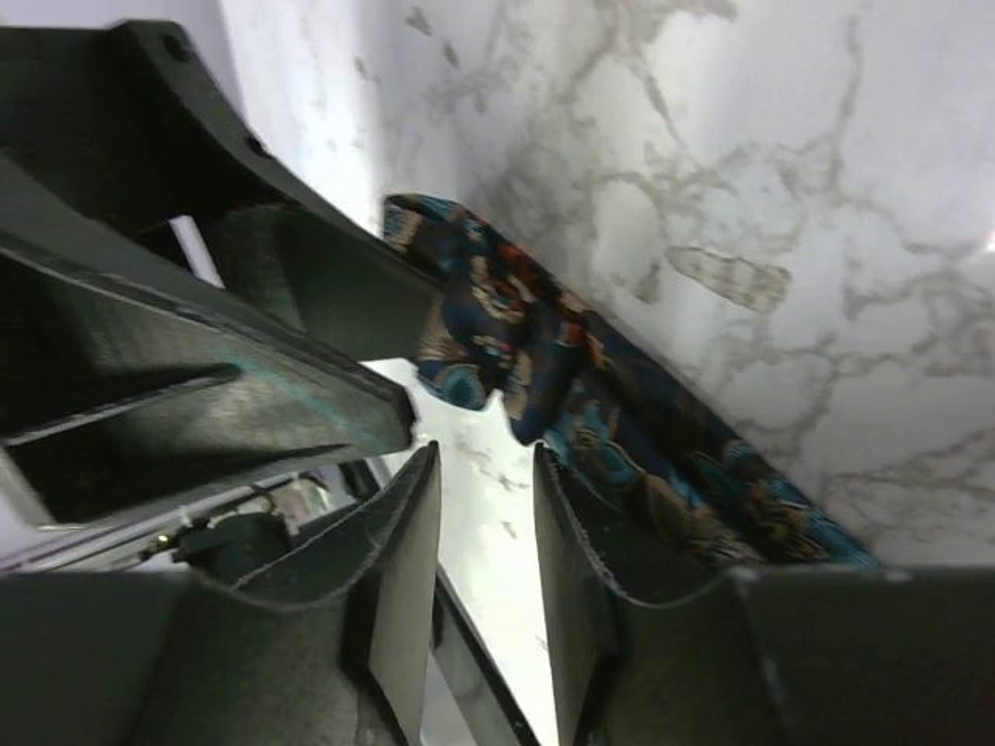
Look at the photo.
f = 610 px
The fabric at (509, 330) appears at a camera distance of 150 mm.
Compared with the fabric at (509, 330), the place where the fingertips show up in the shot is lower.
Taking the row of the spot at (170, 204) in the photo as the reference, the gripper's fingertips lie below it.
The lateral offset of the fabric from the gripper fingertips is 6 mm right.
